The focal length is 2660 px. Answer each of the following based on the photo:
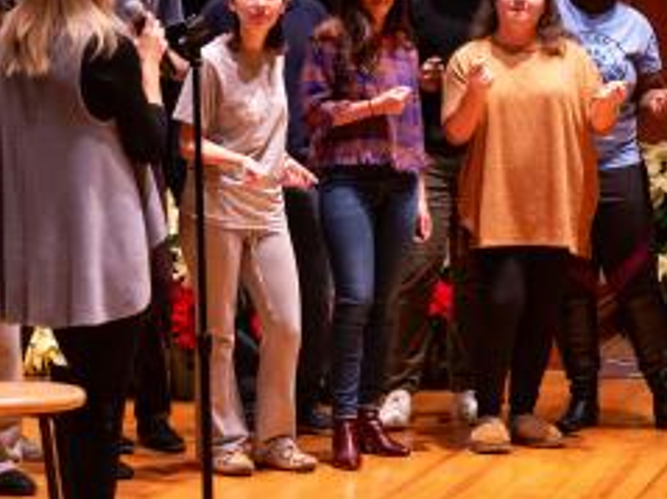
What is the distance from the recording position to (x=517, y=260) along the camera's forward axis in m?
7.72

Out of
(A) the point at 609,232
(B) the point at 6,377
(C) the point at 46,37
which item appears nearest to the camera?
(C) the point at 46,37

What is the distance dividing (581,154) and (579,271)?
462mm

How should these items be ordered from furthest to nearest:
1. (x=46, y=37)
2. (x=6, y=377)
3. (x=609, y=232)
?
(x=609, y=232)
(x=6, y=377)
(x=46, y=37)

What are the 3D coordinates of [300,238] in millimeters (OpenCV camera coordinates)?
(-96, -32, 7642)

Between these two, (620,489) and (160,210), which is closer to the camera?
(160,210)

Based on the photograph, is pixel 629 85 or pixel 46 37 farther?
pixel 629 85

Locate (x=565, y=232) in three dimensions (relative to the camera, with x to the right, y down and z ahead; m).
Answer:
(0.66, -0.05, 7.64)

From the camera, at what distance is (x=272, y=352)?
734 centimetres

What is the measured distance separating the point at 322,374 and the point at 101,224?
2641 mm

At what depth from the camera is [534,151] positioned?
765 centimetres

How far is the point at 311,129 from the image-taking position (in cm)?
757

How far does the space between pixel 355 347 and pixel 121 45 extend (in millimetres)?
2248

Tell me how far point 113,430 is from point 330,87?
211 cm

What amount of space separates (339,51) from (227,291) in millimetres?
782

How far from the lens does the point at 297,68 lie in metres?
7.76

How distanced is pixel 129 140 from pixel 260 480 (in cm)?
206

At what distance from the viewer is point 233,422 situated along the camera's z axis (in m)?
7.52

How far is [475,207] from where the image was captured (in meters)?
7.71

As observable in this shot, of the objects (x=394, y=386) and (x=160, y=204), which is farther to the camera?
(x=394, y=386)

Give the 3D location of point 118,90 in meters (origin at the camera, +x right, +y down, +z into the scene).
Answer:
(-0.44, -0.33, 5.46)

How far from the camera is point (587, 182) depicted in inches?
307

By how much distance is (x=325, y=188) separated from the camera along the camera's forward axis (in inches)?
298
